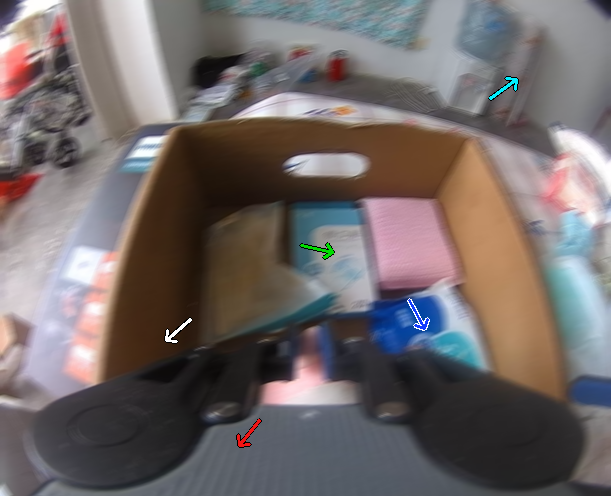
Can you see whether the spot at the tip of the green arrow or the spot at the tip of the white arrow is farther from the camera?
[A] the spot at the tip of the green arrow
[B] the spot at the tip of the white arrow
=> [A]
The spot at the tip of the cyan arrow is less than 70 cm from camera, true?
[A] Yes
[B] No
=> [B]
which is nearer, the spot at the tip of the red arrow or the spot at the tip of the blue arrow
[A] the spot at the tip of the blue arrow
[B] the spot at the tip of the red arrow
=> [B]
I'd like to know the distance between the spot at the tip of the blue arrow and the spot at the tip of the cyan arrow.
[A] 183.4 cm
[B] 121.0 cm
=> [A]
